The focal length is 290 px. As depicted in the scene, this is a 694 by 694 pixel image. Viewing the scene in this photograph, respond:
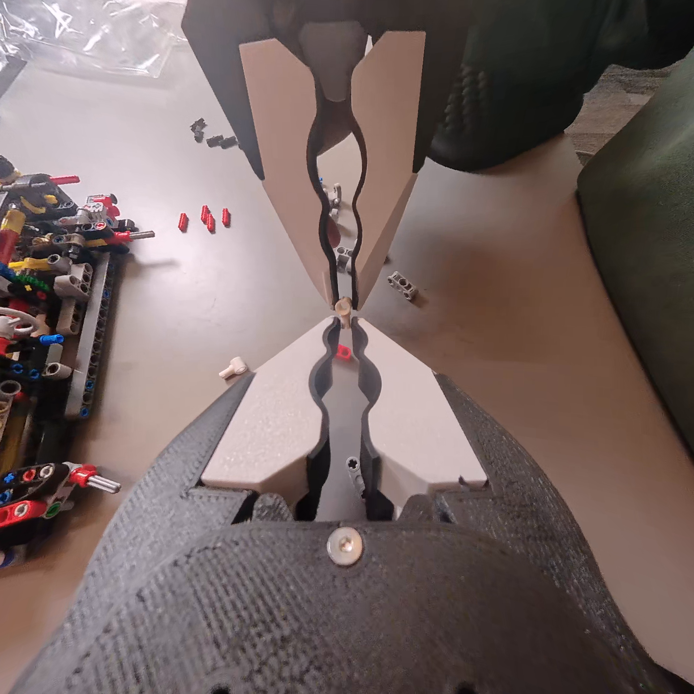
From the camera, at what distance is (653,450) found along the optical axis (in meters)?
0.17

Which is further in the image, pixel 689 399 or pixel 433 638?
pixel 689 399

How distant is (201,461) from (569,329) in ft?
0.75

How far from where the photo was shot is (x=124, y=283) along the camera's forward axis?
0.21 m

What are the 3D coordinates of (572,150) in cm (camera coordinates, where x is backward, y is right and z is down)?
(-27.5, 21.3, -18.6)

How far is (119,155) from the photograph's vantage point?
26.4 centimetres

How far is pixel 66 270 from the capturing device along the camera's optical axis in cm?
18.7

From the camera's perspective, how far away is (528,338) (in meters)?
0.19

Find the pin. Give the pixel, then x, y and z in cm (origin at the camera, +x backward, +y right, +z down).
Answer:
[343,305], at (-14.6, -0.2, -2.1)

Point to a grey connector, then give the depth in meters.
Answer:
[402, 286], 0.201 meters

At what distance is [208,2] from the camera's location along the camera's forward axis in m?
0.09

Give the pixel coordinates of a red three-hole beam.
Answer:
(344, 353)

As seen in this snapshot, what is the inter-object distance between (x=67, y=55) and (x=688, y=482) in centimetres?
64.1

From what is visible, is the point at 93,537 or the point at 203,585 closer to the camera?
the point at 203,585

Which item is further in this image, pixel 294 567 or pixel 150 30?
pixel 150 30

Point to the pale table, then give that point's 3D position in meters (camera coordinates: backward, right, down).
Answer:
(225,300), at (-0.204, -0.085, -0.033)

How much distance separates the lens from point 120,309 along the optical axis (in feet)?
0.66

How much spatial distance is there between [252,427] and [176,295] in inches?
6.68

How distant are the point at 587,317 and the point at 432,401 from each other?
18.7 cm

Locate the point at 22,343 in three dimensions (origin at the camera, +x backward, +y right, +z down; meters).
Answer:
(-0.150, -0.167, -0.002)

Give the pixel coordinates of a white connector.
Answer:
[234, 372]

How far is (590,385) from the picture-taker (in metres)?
0.18

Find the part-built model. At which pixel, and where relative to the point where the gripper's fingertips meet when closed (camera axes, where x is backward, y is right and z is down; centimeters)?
(56, 300), offset (-3.3, -18.5, -1.5)
